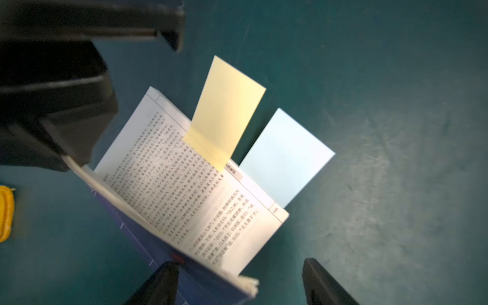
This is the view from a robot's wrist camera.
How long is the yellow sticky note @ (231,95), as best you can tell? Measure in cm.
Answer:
8.2 centimetres
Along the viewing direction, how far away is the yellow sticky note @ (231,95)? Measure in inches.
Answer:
6.4 inches
